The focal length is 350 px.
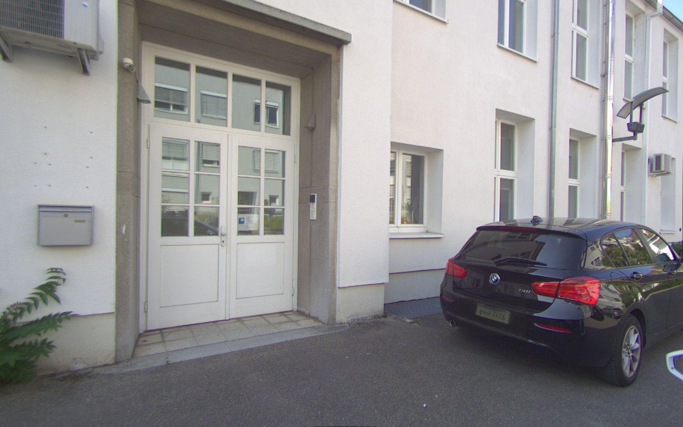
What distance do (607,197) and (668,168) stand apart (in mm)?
4781

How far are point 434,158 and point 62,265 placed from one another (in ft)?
17.7

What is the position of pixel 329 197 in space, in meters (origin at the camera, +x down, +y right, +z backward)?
(-0.23, -0.19, -4.42)

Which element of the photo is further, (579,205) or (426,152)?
(579,205)

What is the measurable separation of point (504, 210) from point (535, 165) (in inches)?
46.3

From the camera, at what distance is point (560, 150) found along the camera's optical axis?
827 cm

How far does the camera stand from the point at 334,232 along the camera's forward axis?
4468mm

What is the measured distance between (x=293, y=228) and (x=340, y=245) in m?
0.91

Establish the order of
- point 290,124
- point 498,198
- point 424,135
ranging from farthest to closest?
point 498,198 > point 424,135 > point 290,124

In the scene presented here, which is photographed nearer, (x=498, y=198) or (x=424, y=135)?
(x=424, y=135)

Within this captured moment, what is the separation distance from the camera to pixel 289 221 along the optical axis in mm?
5006

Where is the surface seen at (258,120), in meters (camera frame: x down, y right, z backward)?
(-1.24, -1.16, -4.76)

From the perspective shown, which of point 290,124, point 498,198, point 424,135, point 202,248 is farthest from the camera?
point 498,198

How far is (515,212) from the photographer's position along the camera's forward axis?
7925mm

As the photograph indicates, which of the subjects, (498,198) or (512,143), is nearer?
(512,143)

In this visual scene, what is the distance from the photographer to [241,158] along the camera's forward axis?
854cm

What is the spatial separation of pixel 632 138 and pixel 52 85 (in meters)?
13.3

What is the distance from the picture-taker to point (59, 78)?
2.95 meters

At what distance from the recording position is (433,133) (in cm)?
606

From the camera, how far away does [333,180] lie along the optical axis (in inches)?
176

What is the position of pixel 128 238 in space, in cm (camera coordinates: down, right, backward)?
(21, -213, -346)

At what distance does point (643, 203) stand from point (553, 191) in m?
5.18

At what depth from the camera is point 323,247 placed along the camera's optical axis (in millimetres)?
4444
